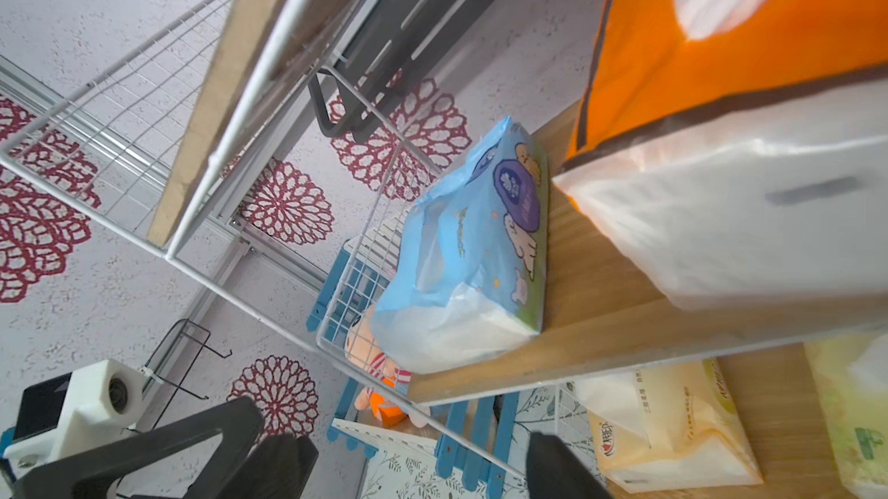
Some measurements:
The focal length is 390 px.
Before approaching the orange-and-white tissue pack @ (759, 21), how far must I move horizontally and vertically to be lined up?
(A) 3.1 in right, then 3.5 in up (B) 3.1 in left, then 3.5 in up (C) 3.1 in left, then 3.5 in down (D) 3.1 in right, then 3.5 in down
=> (A) 3.1 in right, then 3.5 in up
Determine if the end effector, advanced 3 in along its pointing direction, would still be short of the orange-and-white tissue pack @ (759, 21).
(A) No (B) Yes
=> (A) No
